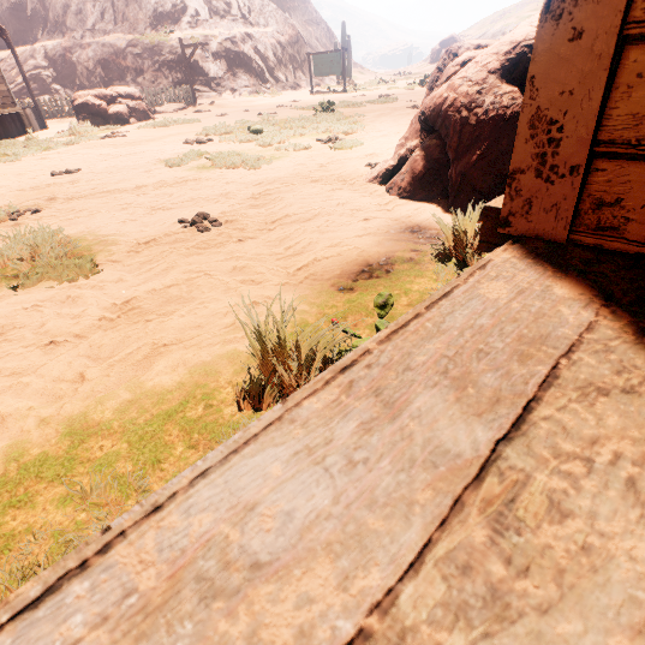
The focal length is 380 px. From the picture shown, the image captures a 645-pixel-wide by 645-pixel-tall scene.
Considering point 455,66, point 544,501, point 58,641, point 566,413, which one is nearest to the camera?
point 58,641

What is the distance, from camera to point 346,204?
4.85 meters

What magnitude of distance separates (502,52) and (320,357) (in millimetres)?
3974

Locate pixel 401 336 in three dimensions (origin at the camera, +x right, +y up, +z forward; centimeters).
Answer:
(15, -3, 72)

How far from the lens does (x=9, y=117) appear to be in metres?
14.8

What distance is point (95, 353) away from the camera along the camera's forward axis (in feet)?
8.40

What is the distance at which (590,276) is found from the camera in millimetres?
848

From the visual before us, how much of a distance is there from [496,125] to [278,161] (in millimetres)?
4740

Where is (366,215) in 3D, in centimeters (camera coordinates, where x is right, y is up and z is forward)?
(51, 122, 441)

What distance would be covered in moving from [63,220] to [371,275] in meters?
4.55

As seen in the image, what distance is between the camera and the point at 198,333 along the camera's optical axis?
2.64m

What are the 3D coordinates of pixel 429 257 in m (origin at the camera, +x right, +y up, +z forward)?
(0.93, 0.56, 3.34)

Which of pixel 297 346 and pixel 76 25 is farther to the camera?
pixel 76 25

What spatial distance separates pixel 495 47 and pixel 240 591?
5186 mm

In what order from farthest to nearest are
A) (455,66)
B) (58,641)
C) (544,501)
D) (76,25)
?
1. (76,25)
2. (455,66)
3. (544,501)
4. (58,641)

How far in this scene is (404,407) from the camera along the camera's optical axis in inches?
22.6

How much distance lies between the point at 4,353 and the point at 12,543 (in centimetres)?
163

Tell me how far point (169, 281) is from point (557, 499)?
11.0 ft

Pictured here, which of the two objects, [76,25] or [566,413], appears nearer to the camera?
[566,413]

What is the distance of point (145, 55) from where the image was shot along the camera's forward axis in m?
23.3

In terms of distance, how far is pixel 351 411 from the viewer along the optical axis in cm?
58

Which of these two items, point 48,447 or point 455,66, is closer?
point 48,447

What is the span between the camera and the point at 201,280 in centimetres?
330
